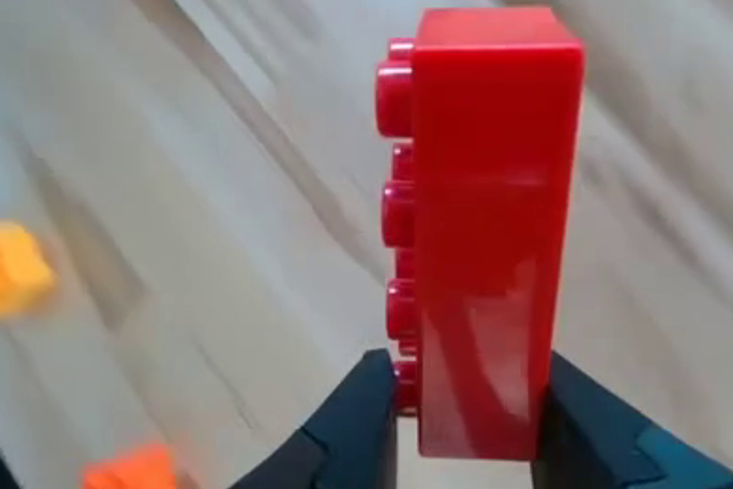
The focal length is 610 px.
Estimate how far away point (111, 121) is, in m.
0.27
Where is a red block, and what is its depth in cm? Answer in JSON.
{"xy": [480, 236], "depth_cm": 7.6}
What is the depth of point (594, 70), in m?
0.19
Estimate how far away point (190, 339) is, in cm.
25.6
